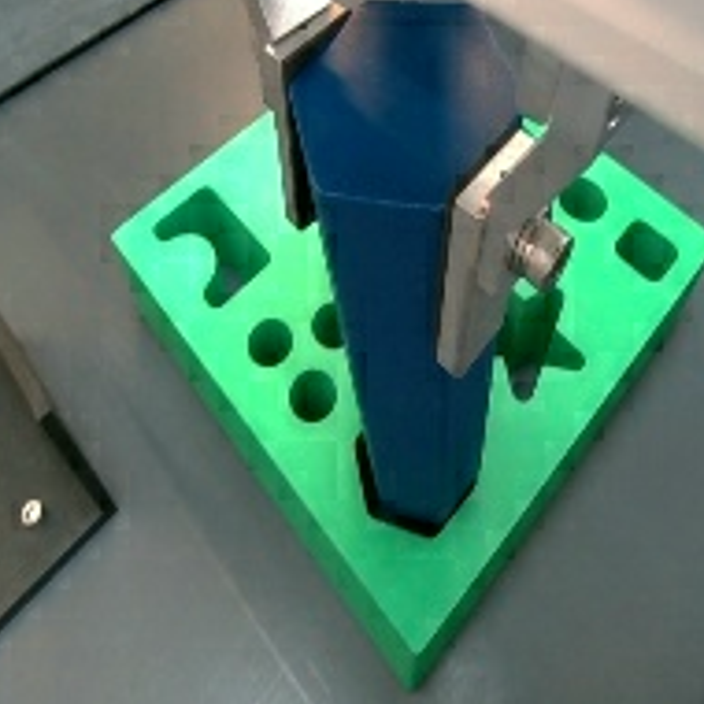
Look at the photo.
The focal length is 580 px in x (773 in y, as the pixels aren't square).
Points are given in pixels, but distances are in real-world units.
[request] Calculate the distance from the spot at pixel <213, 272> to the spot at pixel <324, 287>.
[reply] about 5.8 cm
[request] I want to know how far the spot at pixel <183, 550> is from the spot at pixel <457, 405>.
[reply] about 17.4 cm
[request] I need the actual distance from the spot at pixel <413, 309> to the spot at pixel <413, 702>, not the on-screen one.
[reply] about 16.9 cm
